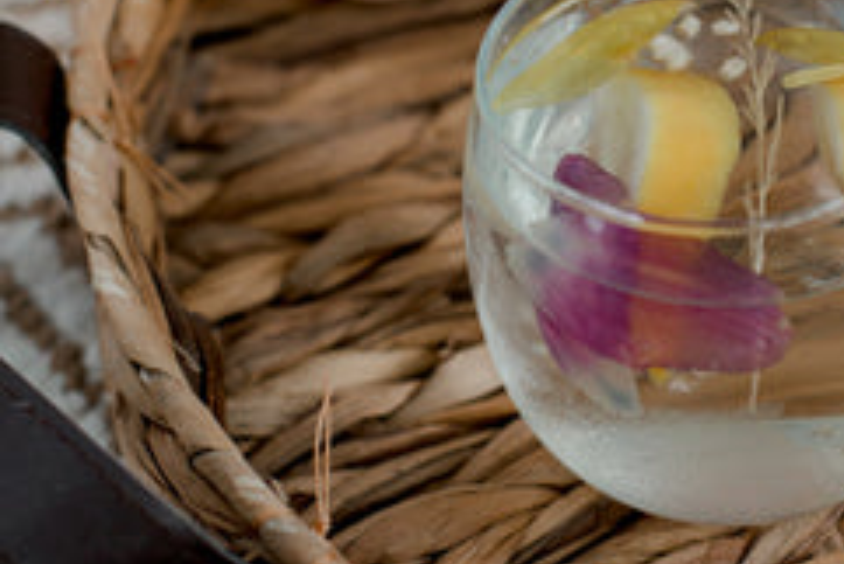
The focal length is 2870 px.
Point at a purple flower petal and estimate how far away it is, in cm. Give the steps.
Position in the image: (646, 292)
Endpoints: (541, 243), (779, 355)
Size in pixels = √((779 − 541)² + (355 − 243)²) = 263 px
Physical size ≈ 4.4 cm
Depth = focal length × physical size / size in pixels = 2870 × 4.4 / 263 = 48.0 cm
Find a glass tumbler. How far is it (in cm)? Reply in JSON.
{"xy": [730, 218], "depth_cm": 48.1}
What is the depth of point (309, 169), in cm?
62.5
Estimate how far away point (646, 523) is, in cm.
54.8
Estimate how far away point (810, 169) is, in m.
0.524
